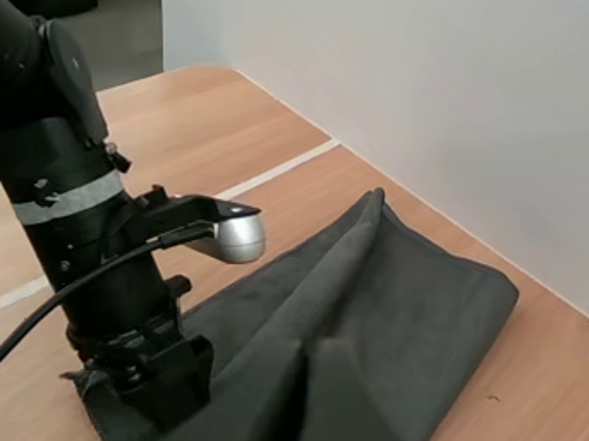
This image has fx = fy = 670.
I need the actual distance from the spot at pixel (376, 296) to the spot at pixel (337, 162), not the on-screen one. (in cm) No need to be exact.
20cm
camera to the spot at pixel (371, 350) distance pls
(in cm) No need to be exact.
53cm
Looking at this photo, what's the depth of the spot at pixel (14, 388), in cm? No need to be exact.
49cm
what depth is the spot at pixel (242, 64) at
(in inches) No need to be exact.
33in
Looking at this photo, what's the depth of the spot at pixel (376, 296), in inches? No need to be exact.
23in
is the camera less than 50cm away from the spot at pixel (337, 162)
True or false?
false
